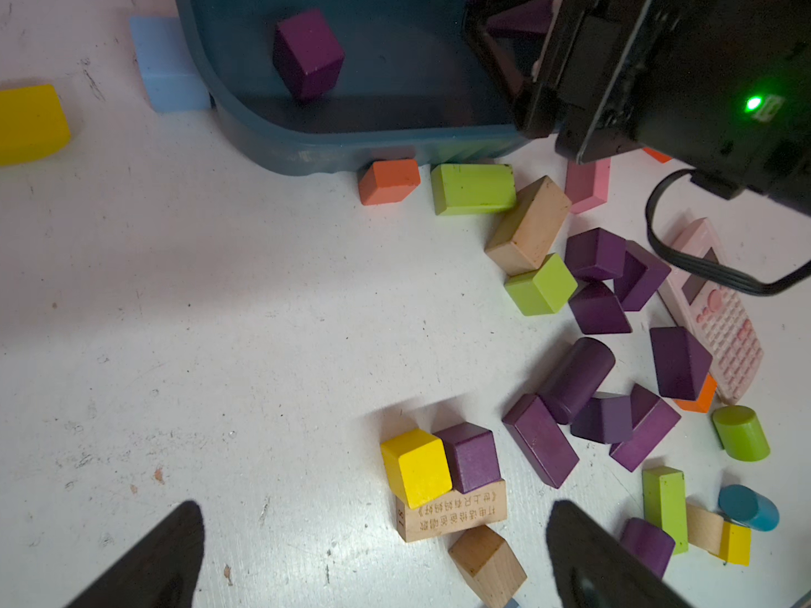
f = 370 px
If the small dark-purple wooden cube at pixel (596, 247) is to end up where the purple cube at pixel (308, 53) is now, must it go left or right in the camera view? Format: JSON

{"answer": "left"}

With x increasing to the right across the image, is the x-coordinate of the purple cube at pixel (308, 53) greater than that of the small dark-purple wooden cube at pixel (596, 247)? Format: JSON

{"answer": "no"}

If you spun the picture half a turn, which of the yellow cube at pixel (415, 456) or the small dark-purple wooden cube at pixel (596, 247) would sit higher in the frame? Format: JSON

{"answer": "the yellow cube"}

